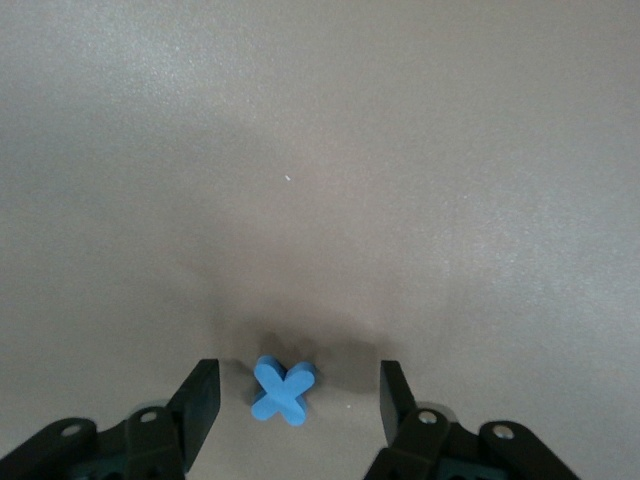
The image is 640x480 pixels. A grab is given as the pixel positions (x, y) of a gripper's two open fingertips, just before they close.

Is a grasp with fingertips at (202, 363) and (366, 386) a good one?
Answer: Yes

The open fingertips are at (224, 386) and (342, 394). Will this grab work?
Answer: Yes

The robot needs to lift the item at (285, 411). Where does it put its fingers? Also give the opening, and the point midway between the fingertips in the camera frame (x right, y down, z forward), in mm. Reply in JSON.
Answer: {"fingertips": [[221, 422], [347, 349]], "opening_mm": 62, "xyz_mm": [-16, 59, 159]}

